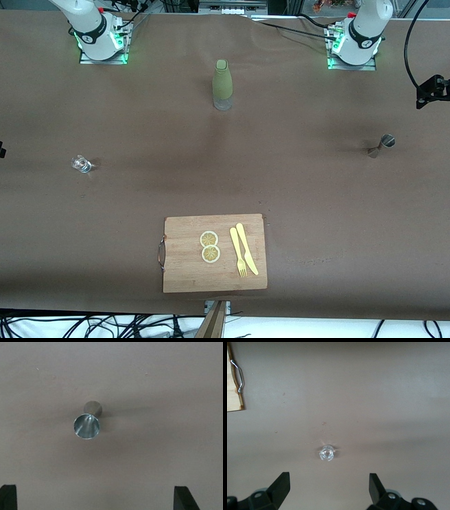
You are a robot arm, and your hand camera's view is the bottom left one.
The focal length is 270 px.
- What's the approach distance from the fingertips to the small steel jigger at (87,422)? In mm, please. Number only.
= 332
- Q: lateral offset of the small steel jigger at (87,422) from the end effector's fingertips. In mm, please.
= left by 39
